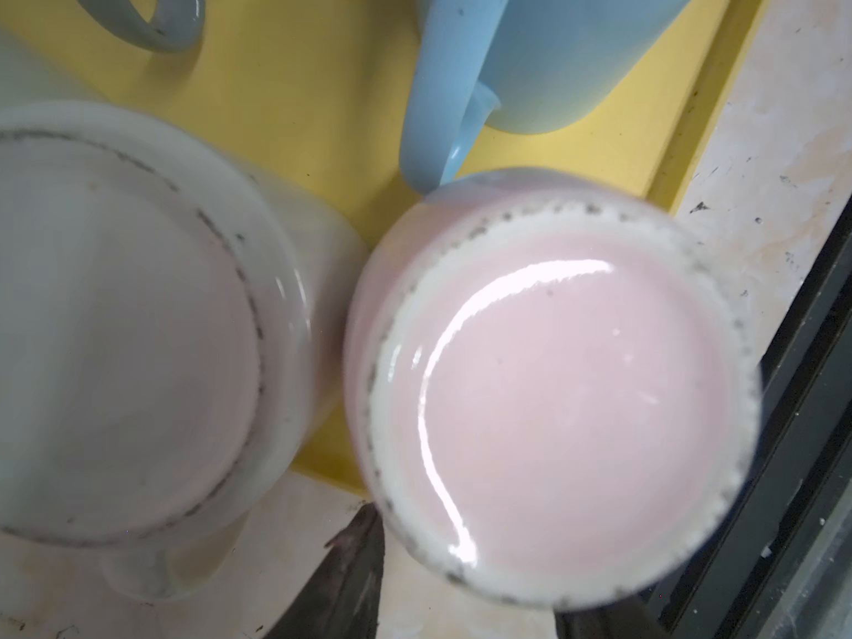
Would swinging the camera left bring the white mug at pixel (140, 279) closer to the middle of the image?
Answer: yes
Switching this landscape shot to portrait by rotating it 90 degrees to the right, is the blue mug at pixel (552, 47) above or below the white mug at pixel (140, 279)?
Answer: below
